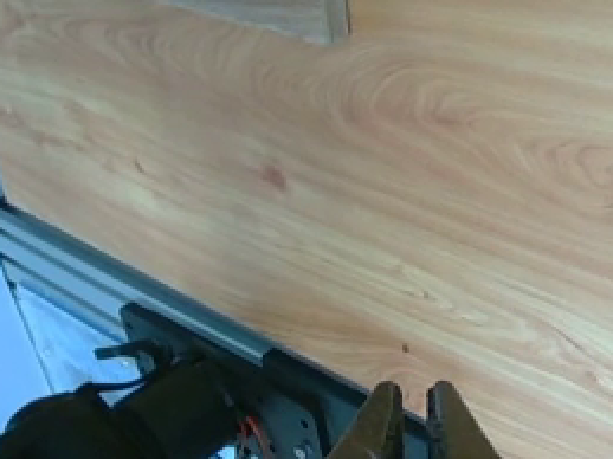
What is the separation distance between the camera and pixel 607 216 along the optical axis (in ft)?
1.04

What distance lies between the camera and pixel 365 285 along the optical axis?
0.45 metres

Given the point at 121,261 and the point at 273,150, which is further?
the point at 121,261

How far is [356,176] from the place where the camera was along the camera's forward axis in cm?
41.6

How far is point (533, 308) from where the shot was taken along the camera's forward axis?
0.37 metres

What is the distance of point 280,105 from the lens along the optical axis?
434 mm

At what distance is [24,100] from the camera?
64.7 cm

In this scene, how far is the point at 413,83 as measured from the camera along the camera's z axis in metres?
0.36

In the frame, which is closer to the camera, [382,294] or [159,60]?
[382,294]

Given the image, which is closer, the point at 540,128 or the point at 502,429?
the point at 540,128

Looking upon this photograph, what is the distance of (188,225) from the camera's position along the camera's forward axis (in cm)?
55.8

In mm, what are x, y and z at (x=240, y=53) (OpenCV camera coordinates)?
(-30, -82, 439)

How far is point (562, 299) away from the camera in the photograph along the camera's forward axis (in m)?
0.35

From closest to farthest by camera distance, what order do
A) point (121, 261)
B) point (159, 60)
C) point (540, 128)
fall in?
point (540, 128) → point (159, 60) → point (121, 261)

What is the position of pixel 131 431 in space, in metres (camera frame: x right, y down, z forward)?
(-0.101, 0.119, 0.549)

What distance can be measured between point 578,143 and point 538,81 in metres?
0.03

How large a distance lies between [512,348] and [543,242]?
6.3 cm

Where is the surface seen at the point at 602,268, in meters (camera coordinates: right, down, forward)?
(0.110, 0.014, 0.331)

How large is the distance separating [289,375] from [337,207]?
0.14 metres

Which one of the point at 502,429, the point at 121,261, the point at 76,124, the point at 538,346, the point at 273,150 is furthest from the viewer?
the point at 121,261

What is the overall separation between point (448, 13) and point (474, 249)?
100mm

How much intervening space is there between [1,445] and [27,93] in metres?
0.24

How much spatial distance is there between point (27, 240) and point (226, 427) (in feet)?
0.88
